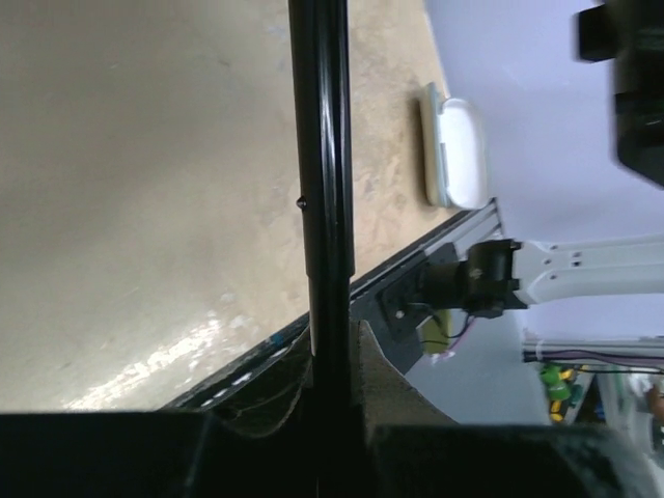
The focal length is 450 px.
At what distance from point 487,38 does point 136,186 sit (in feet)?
2.047

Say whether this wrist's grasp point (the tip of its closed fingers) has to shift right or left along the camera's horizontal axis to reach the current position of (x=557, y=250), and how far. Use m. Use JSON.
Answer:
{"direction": "right", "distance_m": 0.245}

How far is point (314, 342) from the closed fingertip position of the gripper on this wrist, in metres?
0.057

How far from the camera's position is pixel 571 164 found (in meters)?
0.703

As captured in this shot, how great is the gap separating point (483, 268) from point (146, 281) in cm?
36.0

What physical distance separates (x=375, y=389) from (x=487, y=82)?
778 millimetres

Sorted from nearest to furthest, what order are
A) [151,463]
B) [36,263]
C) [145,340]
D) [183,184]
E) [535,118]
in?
[151,463]
[36,263]
[145,340]
[183,184]
[535,118]

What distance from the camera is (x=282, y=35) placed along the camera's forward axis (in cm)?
48.4

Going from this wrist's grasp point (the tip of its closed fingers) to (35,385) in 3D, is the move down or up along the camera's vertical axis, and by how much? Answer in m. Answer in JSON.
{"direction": "down", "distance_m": 0.063}

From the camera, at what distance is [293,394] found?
0.084 metres

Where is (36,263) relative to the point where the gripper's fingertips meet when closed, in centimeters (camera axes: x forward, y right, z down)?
(16.1, -19.9, -1.6)

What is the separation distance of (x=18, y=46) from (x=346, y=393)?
35.0 centimetres

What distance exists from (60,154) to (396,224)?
394 millimetres

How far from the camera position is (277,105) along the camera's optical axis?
47.0 cm

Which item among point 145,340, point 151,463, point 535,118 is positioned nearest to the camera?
point 151,463

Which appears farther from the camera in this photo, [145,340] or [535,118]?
[535,118]

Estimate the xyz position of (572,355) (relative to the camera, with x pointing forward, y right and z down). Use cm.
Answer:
(78.5, 44.0, 19.5)

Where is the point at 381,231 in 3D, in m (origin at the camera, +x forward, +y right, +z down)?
(0.576, 0.064, -0.022)

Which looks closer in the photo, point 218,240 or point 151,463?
point 151,463

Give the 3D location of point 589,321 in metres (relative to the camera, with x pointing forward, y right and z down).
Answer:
(0.768, 0.464, 0.130)

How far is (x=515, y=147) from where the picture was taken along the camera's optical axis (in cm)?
75.5

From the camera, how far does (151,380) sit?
35.5 cm

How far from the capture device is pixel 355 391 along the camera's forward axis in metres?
0.085

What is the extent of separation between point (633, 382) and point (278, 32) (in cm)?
136.5

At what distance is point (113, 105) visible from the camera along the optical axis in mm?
354

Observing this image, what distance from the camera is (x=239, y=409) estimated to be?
0.246ft

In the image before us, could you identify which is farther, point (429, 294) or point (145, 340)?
point (429, 294)
